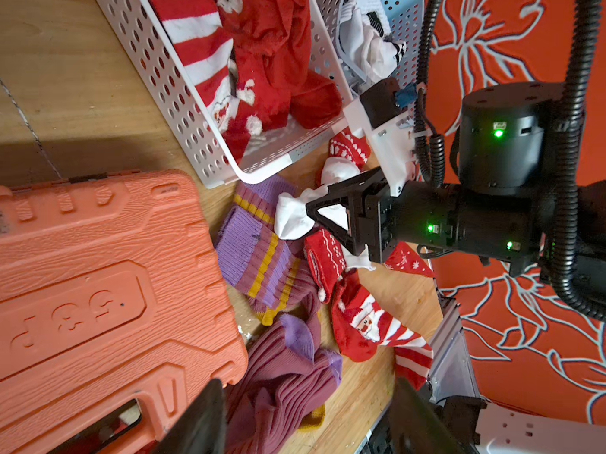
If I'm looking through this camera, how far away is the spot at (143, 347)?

~0.216 m

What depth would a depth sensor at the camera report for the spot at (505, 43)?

~0.514 m

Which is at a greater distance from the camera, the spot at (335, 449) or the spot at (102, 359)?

The spot at (335, 449)

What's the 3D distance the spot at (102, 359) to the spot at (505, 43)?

~0.707 m

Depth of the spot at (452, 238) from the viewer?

~0.233 m

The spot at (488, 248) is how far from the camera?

~0.217 m

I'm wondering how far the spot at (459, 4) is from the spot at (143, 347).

~0.709 m

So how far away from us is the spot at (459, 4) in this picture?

~0.544 m

